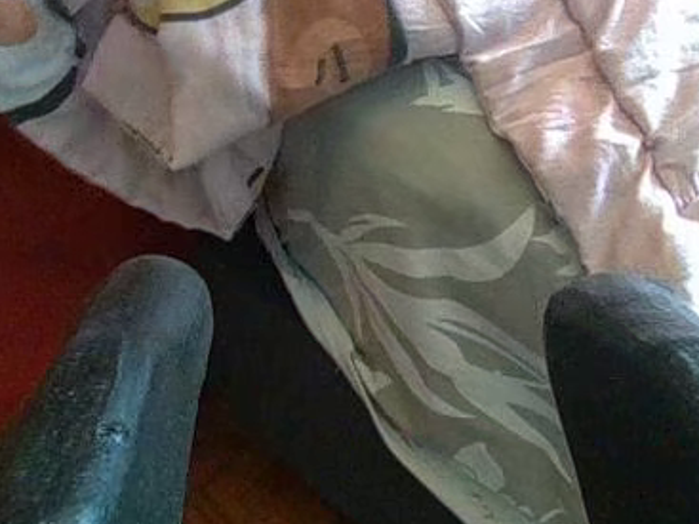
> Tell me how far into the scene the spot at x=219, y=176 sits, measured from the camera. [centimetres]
Approx. 40.4 centimetres
